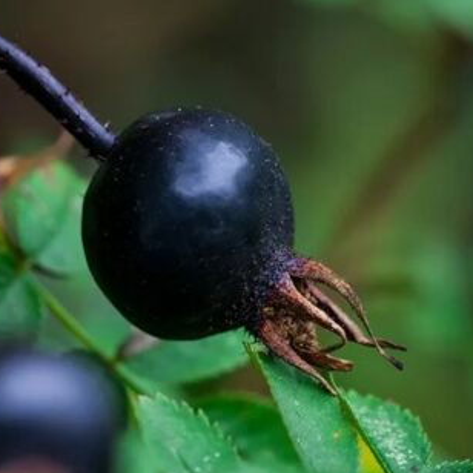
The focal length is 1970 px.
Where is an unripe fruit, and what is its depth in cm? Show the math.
Position in the image: (211, 241)
Edge pixels: (109, 152), (398, 364)
Size in the image = sqrt((398 - 109)^2 + (364 - 152)^2) = 358 px
Real size: about 2.1 cm
Depth = focal length * real size / size in the image = 1970 * 2.1 / 358 = 11.6 cm
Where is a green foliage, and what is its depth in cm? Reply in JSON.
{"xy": [314, 426], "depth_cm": 11.5}
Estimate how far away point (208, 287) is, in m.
0.115
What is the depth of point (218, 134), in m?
0.116
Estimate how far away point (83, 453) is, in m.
0.109
